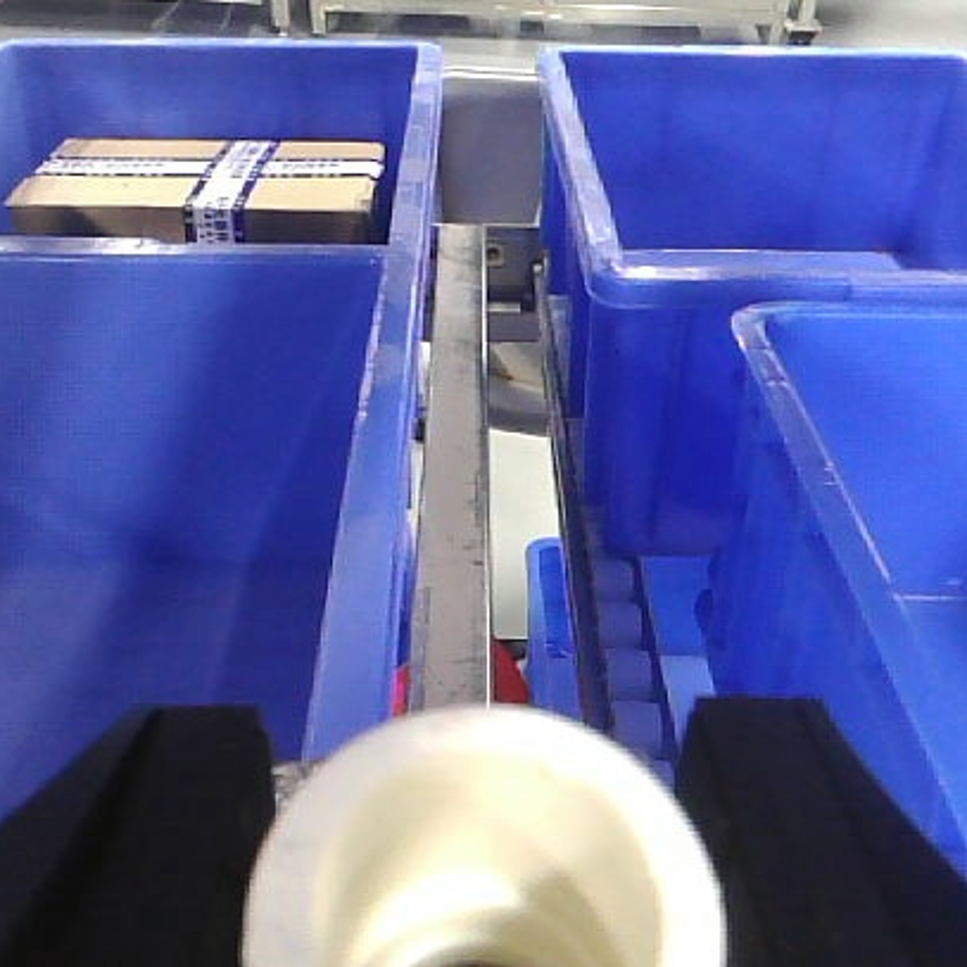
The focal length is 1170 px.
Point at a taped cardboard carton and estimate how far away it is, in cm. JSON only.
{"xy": [196, 184], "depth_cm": 79.4}
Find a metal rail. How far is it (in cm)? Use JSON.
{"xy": [454, 473], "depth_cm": 61.8}
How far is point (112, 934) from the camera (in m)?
0.08
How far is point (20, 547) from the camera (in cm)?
56.4
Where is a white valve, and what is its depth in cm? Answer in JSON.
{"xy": [485, 863], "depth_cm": 10.1}
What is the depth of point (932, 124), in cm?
91.9
